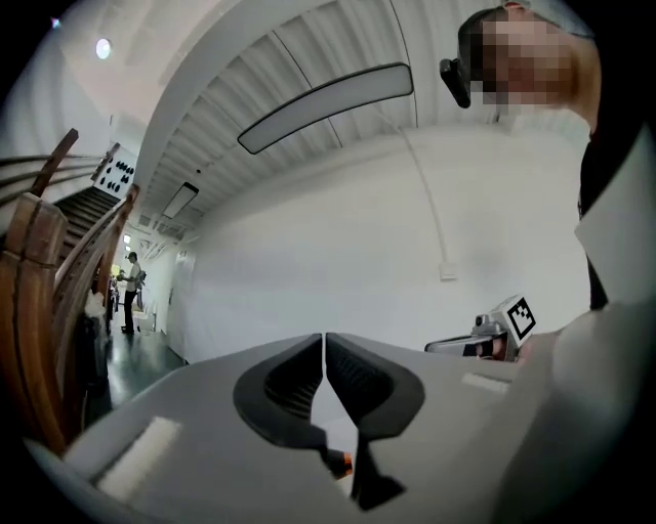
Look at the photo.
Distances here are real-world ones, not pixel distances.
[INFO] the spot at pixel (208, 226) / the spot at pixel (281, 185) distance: 1.56 m
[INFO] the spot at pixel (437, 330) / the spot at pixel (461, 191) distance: 0.87 m
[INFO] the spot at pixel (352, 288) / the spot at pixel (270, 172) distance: 1.64 m
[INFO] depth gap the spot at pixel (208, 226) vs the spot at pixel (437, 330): 1.48 m
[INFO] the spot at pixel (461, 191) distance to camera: 0.76 m
